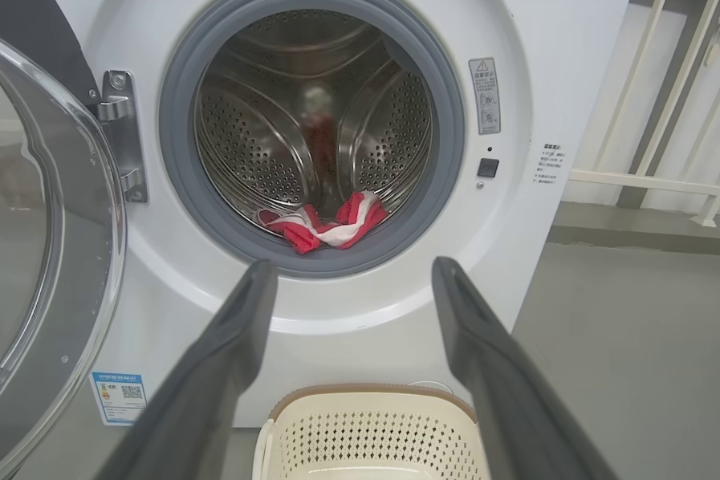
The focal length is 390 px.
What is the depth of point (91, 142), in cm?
25.9
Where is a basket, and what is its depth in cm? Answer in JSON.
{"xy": [361, 445], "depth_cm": 60.4}
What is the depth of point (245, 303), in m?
0.091
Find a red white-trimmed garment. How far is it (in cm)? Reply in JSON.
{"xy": [361, 213], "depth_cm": 55.9}
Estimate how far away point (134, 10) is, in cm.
36.8
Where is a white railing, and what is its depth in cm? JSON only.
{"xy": [678, 184], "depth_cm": 153.9}
